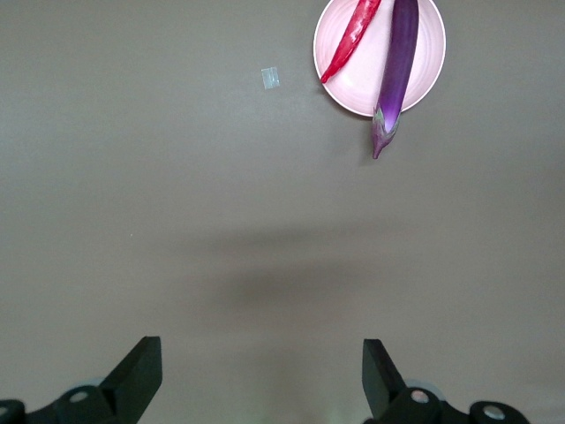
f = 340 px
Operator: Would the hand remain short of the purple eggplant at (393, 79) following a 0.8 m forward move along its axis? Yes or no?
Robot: No.
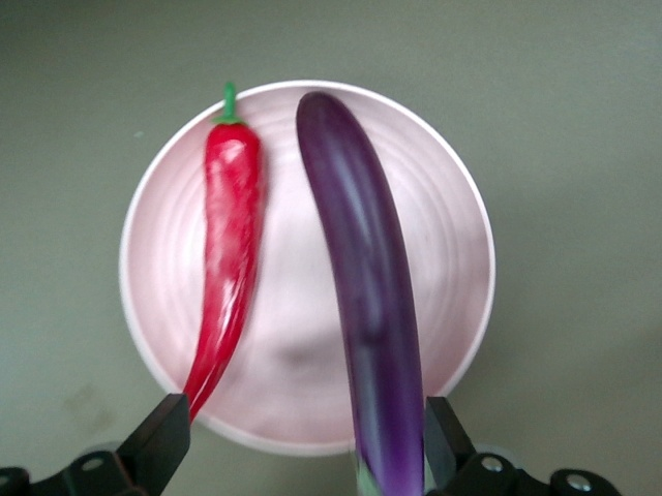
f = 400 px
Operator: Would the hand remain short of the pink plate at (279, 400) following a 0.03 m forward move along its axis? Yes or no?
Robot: Yes.
